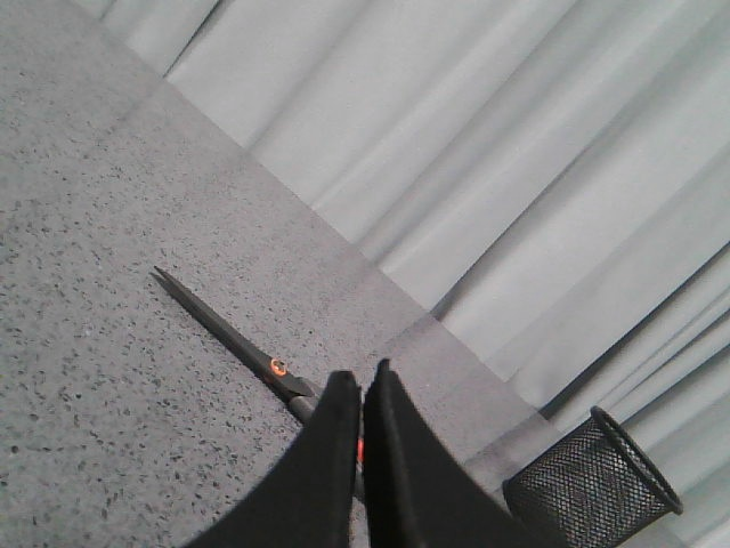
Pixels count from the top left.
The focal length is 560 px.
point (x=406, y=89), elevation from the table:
16 centimetres
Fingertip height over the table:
10 centimetres
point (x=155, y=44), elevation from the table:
2 centimetres
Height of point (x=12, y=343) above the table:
0 centimetres
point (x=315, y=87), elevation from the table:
10 centimetres
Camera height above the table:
15 centimetres
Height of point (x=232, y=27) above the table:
8 centimetres
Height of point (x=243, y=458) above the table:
0 centimetres
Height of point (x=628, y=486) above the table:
8 centimetres
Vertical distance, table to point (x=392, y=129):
12 centimetres
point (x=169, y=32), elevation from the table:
4 centimetres
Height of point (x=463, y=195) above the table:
13 centimetres
